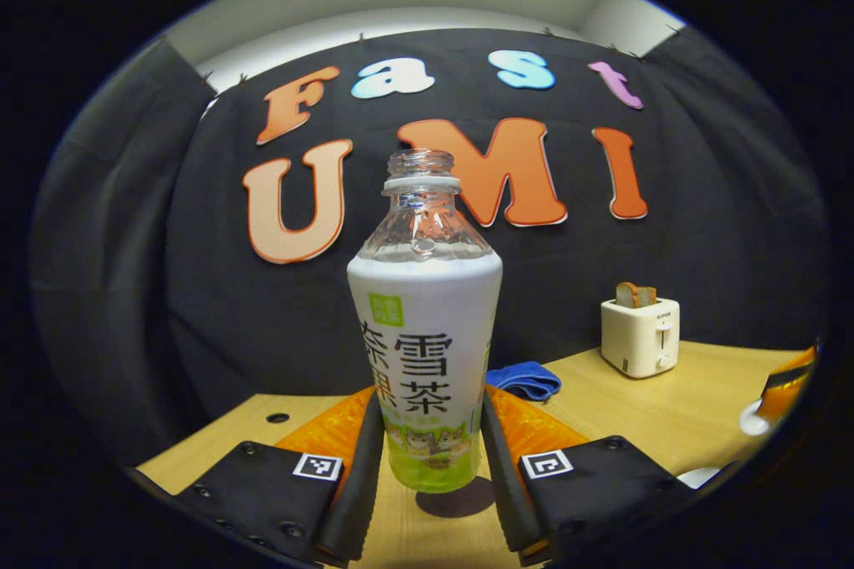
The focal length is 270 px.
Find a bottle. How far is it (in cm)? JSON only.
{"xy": [426, 265], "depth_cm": 7.5}
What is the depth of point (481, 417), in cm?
10.9
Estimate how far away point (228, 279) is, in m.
0.459
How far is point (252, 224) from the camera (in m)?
0.462
